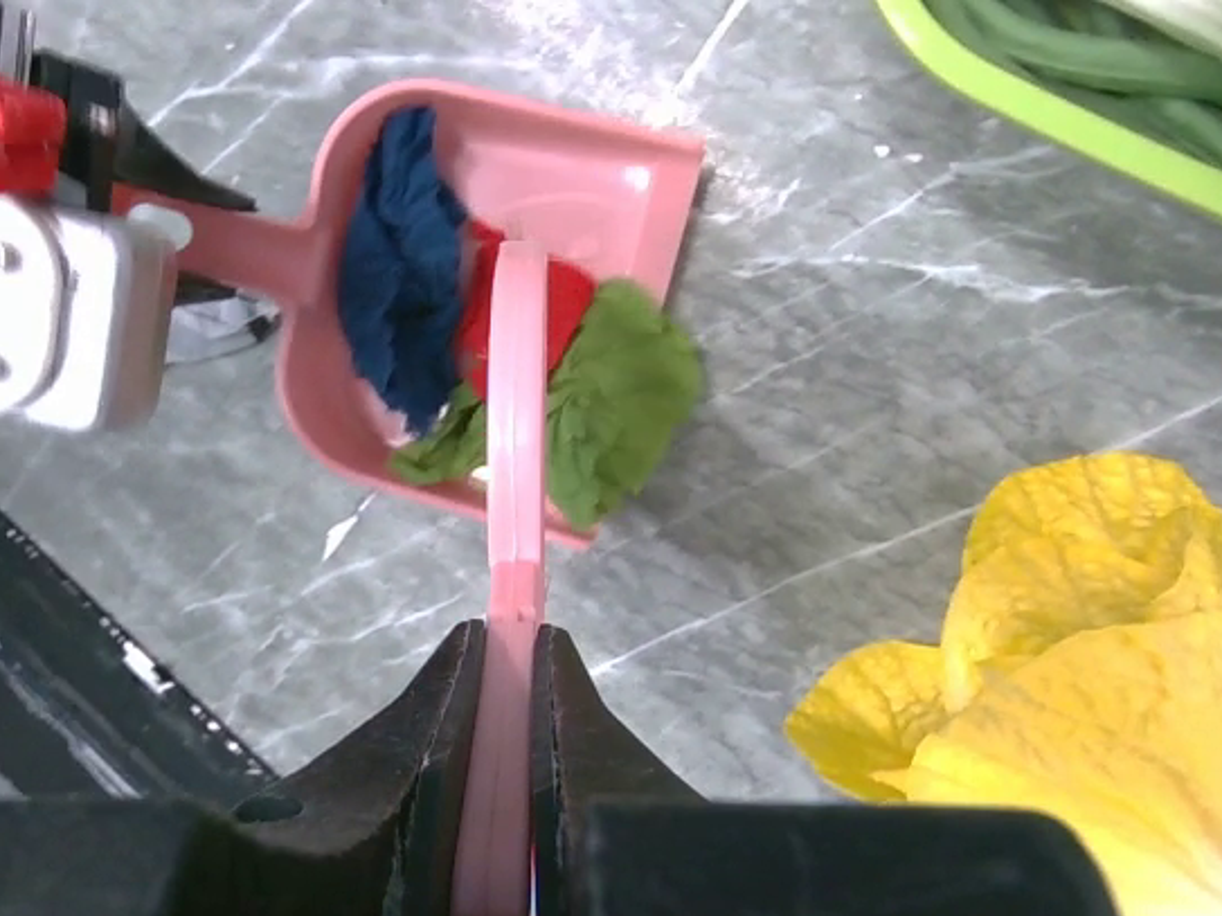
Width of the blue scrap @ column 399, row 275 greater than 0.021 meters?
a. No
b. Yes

b. Yes

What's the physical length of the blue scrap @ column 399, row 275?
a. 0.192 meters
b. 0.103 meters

b. 0.103 meters

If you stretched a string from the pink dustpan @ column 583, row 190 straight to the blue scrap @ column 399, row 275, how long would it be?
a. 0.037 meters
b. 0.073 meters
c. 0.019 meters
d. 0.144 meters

b. 0.073 meters

